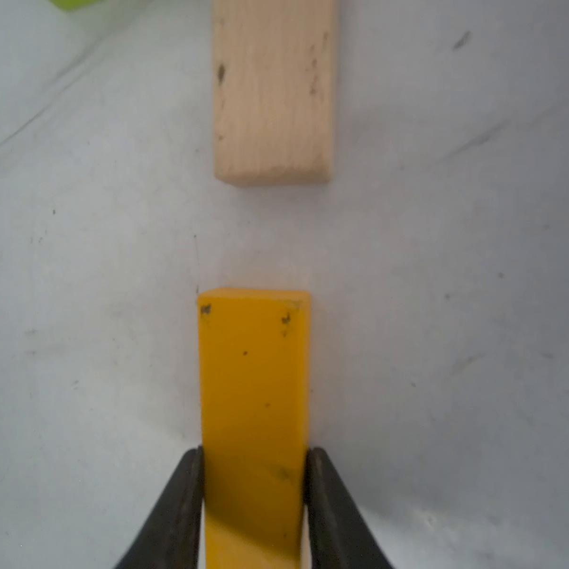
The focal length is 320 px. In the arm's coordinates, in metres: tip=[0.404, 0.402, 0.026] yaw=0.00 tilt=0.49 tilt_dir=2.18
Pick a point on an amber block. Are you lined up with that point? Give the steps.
Amber block: at (252, 373)
Spot straight below the gripper: (258, 466)
Gap right in the image ≈ 0.002 m
Gap up in the image ≈ 0.030 m
Image right, in the arm's axes = (cos(yaw), sin(yaw)) = (cos(0.00), sin(0.00)) = (1.000, 0.000)
Image up, in the arm's axes = (-sin(yaw), cos(yaw)) = (0.000, 1.000)
Move = gap right · image right + gap up · image up = 0.002 · (1.000, 0.000) + 0.030 · (0.000, 1.000) = (0.002, 0.030) m
Target = tip + move = (0.404, 0.402) + (0.002, 0.030) = (0.406, 0.432) m
Distance to move = √(0.002² + 0.030²) = 0.030 m
Lined up (within 0.02 m)? 0.030 ≥ 0.02, so no
